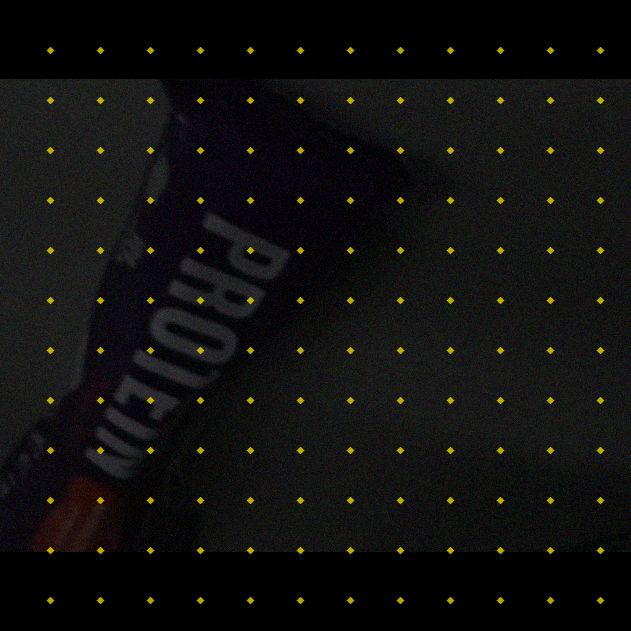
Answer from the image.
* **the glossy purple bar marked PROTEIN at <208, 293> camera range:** 0.21 metres
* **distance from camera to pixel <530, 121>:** 0.22 metres
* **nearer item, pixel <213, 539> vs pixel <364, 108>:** Pixel <364, 108>
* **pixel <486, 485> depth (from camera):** 0.26 metres
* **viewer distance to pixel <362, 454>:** 0.25 metres
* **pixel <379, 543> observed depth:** 0.26 metres
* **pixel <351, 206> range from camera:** 0.21 metres
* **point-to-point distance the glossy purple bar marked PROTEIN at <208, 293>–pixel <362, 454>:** 0.06 metres
